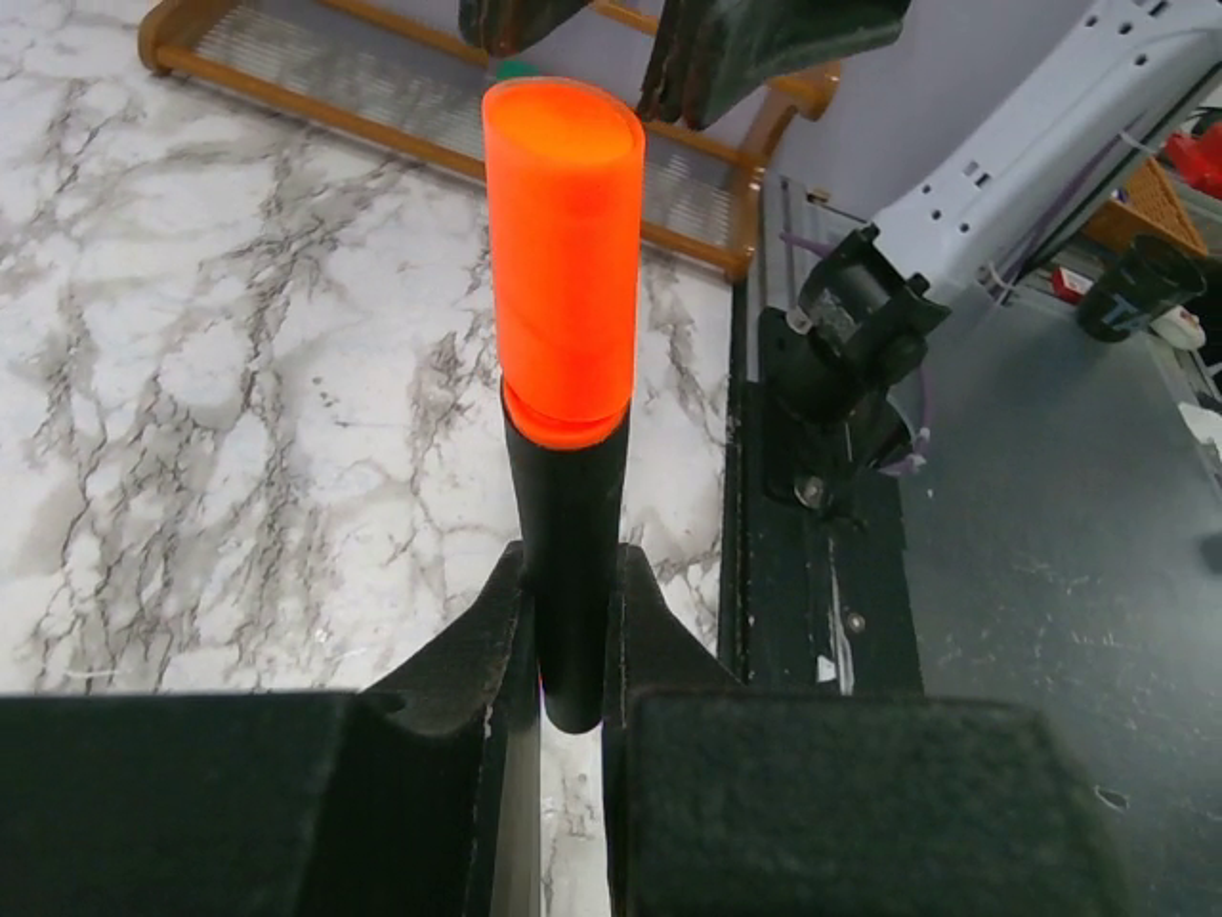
How far into the scene is the bright orange cap at (562,142), counting from the camera?
roughly 7.0 centimeters

Before I do anything, I need to know how wide the bright orange cap at (562,142) is.
roughly 1.5 centimeters

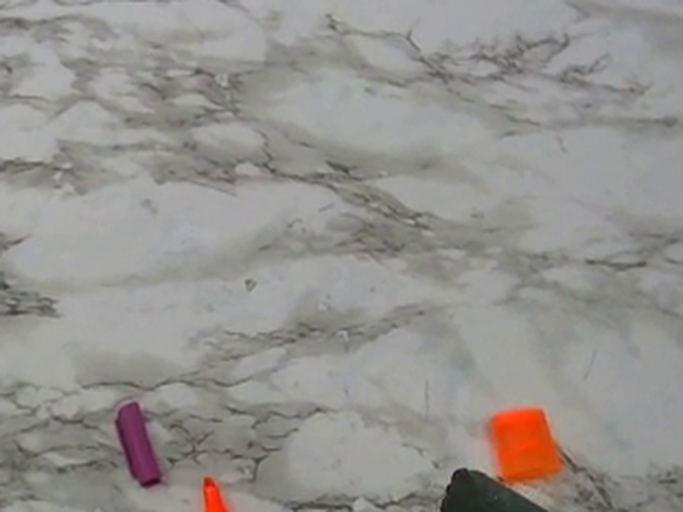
How far into the scene is the magenta-purple cap at (141,458), counting from the camera?
roughly 41.3 centimeters

Before I do anything, I need to know how wide the orange cap at (526,451) is.
roughly 2.6 centimeters

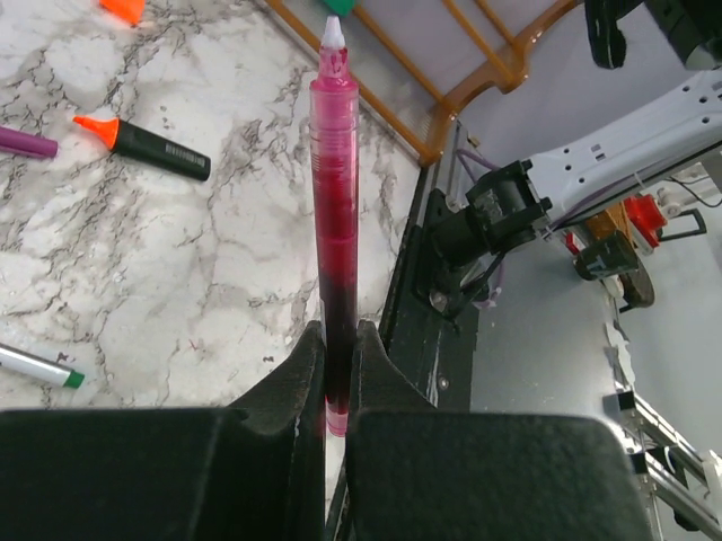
How far into the scene is the orange cap at (106,129), counting from the camera?
roughly 31.7 centimeters

Before I do anything, I need to know how wide the black marker at (126,140) is.
roughly 2.4 centimeters

